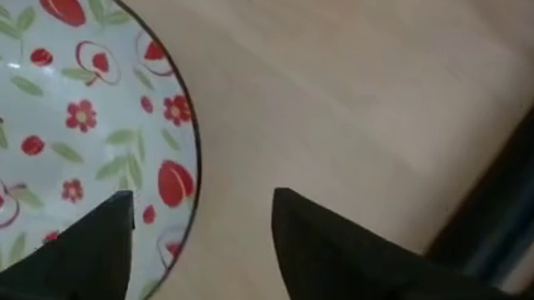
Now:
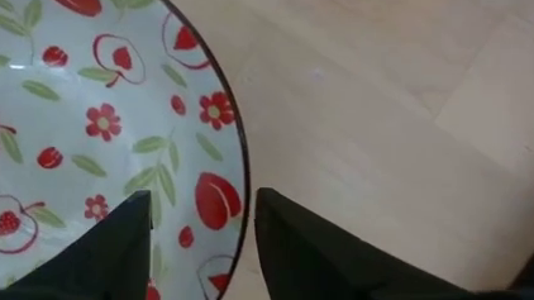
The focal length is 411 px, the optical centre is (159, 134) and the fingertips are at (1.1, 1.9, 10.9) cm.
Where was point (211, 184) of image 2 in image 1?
[171, 170]
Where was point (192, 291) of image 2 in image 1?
[152, 258]
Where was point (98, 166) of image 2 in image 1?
[75, 154]
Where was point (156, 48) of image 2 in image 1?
[129, 56]
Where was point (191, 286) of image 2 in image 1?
[152, 254]
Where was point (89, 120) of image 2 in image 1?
[69, 114]
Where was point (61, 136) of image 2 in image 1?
[43, 126]
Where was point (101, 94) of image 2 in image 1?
[81, 91]
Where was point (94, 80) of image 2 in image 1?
[75, 79]
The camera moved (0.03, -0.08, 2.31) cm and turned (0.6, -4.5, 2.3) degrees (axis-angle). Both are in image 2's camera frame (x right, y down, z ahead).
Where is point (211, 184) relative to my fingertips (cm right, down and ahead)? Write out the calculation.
In image 1: (171, 170)
Lens distortion: small
With the camera's turn undone = (171, 170) rotated by (-0.6, 4.5, -2.3) degrees = (205, 173)
Disparity in y = 173 - 184 = -11 px
Pixels from centre = 173 - 134 = 39 px
Depth = (focal length * move down - pixels from centre * move ahead) / disparity = (411 * (-0.08) - 39 * 2.31) / (-11) = (-32.88 - 90.09) / (-11) = -122.97 / (-11) = 11.2 cm
Right of the camera = (x - centre x) * depth / focal length = (211 - 159) * 11.2 / 411 = 1.4 cm
Down from the camera = (y - centre y) * depth / focal length = (184 - 134) * 11.2 / 411 = 1.4 cm
From the fingertips = (right, down, depth) - fingertips = (1.4, 1.4, 11.2) - (1.1, 1.9, 10.9) = (0.3, -0.5, 0.3) cm
Between the fingers? yes
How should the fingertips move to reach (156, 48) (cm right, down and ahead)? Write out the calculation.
In image 1: (129, 56)
Lens distortion: small
With the camera's turn undone = (129, 56) rotated by (-0.6, 4.5, -2.3) degrees = (158, 61)
Disparity in y = 61 - 48 = 13 px
Pixels from centre = 61 - 134 = -73 px
Depth = (focal length * move down - pixels from centre * move ahead) / disparity = (411 * (-0.08) - (-73) * 2.31) / 13 = (-32.88 - (-168.63)) / 13 = 135.75 / 13 = 10.4 cm
Right of the camera = (x - centre x) * depth / focal length = (156 - 159) * 10.4 / 411 = -0.1 cm
Down from the camera = (y - centre y) * depth / focal length = (48 - 134) * 10.4 / 411 = -2.2 cm
From the fingertips = (right, down, depth) - fingertips = (-0.1, -2.2, 10.4) - (1.1, 1.9, 10.9) = (-1.2, -4.1, -0.5) cm
Between the fingers? no
